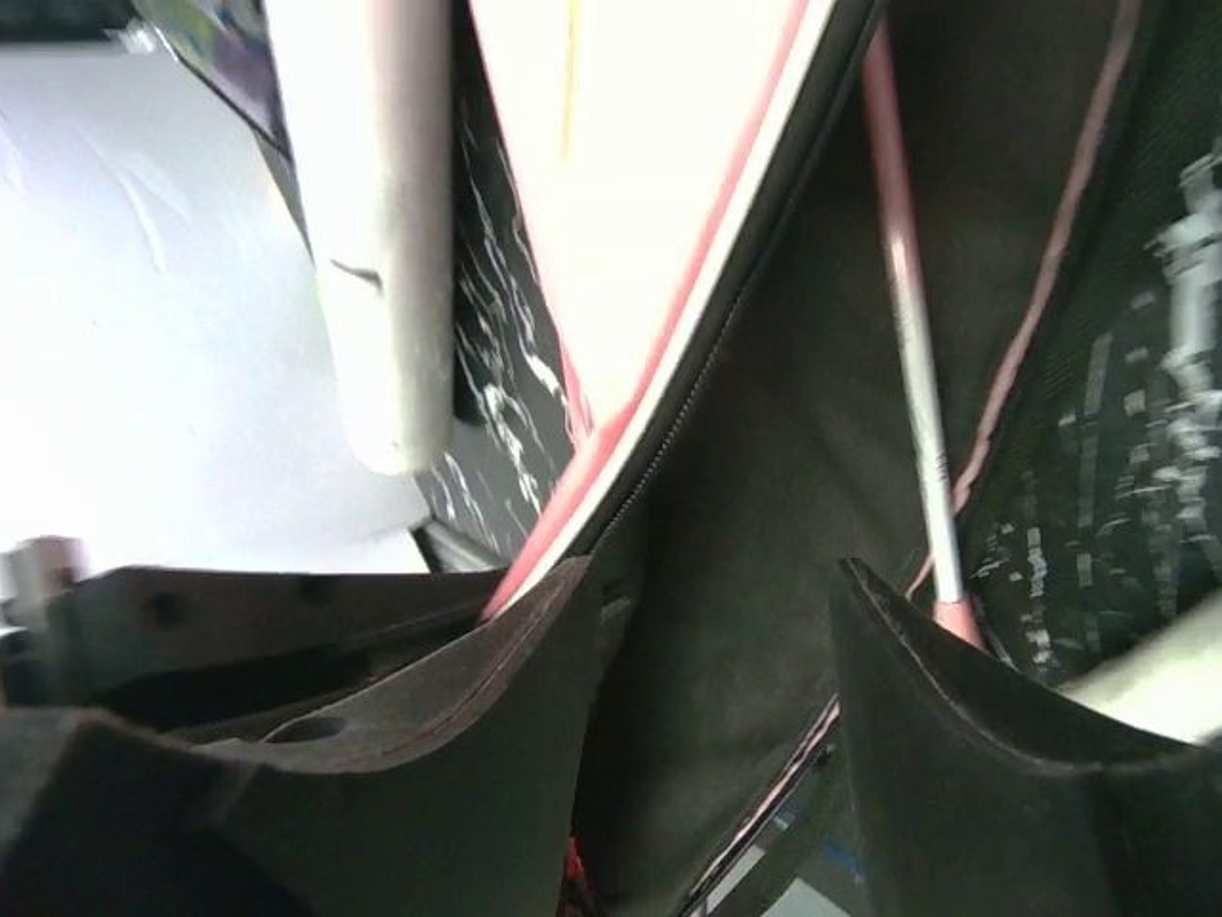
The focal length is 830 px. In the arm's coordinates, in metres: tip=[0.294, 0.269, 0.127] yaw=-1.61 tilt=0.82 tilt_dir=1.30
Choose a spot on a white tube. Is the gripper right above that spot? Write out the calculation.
White tube: pixel (359, 52)
Where the gripper would land: (1034, 354)
Offset right in the picture ≈ -0.238 m
Offset up in the picture ≈ 0.039 m
Picture right, in the arm's axes = (cos(yaw), sin(yaw)) = (cos(-1.61), sin(-1.61)) = (-0.039, -0.999)
Picture up, in the arm's axes = (-sin(yaw), cos(yaw)) = (0.999, -0.039)
Move = offset right · picture right + offset up · picture up = -0.238 · (-0.039, -0.999) + 0.039 · (0.999, -0.039) = (0.048, 0.236) m
Target = tip + move = (0.294, 0.269) + (0.048, 0.236) = (0.342, 0.505) m
Distance to move = √(0.048² + 0.236²) = 0.241 m
Lined up (within 0.02 m)? 0.241 ≥ 0.02, so no
